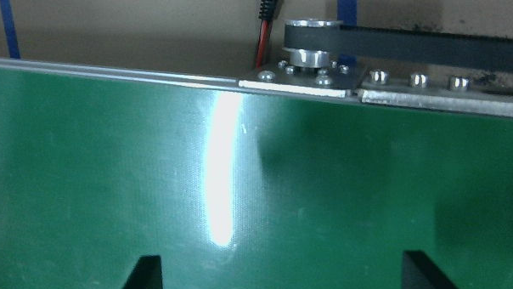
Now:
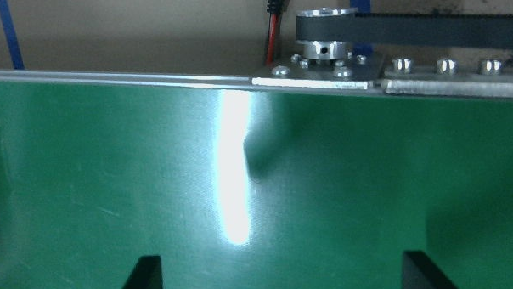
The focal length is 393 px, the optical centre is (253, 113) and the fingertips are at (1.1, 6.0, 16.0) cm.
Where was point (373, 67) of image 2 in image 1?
[353, 77]
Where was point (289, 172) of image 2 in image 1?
[274, 173]
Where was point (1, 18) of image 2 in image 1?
[0, 7]
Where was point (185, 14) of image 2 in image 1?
[180, 15]
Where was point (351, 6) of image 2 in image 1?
[337, 18]
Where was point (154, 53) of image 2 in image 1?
[148, 51]
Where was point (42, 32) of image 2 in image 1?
[41, 24]
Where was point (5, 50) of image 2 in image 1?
[2, 39]
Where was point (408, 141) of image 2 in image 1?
[385, 147]
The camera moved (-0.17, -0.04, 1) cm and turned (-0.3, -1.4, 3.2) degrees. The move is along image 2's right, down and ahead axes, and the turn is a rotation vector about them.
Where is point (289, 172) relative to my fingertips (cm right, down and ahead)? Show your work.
Same point in image 1: (274, 173)
Lens distortion: small
Without the rotation = (274, 173) rotated by (0.3, 1.4, -3.2) degrees = (287, 169)
Disparity in y = 169 − 172 = -3 px, too small to triangulate
Depth by eye ≈ 16.3 cm
Right of the camera = (x − centre x) × depth ÷ focal length = (289 − 253) × 16.3 ÷ 393 = 1.5 cm
Down from the camera = (y − centre y) × depth ÷ focal length = (172 − 113) × 16.3 ÷ 393 = 2.4 cm
From the fingertips = (right, down, depth) − fingertips = (1.5, 2.4, 16.3) − (1.1, 6.0, 16.0) = (0.4, -3.6, 0.3) cm
Between the fingers? no
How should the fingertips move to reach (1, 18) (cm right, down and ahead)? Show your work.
Same point in image 1: (0, 7)
Lens distortion: small
Without the rotation = (0, 7) rotated by (0.3, 1.4, -3.2) degrees = (8, 20)
Disparity in x = 8 − 1 = 7 px, too small to triangulate
Depth by eye ≈ 28.2 cm
Right of the camera = (x − centre x) × depth ÷ focal length = (1 − 253) × 28.2 ÷ 393 = -18.1 cm
Down from the camera = (y − centre y) × depth ÷ focal length = (18 − 113) × 28.2 ÷ 393 = -6.8 cm
From the fingertips = (right, down, depth) − fingertips = (-18.1, -6.8, 28.2) − (1.1, 6.0, 16.0) = (-19.2, -12.8, 12.2) cm
Between the fingers? no
